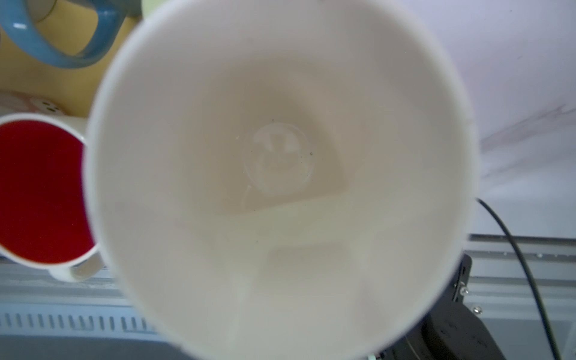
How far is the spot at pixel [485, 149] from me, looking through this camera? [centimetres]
about 20.1 cm
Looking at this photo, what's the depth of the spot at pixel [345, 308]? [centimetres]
about 6.4 cm
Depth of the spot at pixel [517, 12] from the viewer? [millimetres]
about 181 mm
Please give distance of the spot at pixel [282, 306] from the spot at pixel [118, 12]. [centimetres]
about 21.3 cm
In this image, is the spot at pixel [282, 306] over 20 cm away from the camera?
no
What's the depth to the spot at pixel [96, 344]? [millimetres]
about 228 mm
